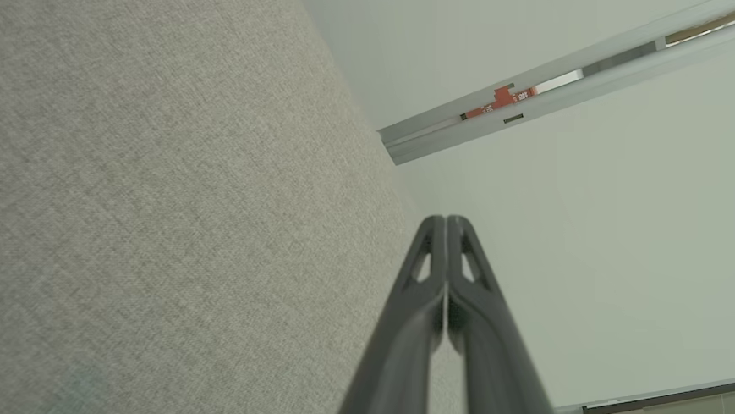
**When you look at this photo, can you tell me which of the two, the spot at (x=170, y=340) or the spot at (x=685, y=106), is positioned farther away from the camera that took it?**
the spot at (x=685, y=106)

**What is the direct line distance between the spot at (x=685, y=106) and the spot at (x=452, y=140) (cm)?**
40.6 centimeters

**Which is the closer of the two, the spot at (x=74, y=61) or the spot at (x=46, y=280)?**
the spot at (x=46, y=280)

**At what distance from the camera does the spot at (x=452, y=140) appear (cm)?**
76.1 centimeters

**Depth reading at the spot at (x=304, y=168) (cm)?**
29.5 centimeters

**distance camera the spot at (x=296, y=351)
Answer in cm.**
23.7 centimeters

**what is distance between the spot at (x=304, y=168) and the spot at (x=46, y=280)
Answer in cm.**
16.5 centimeters

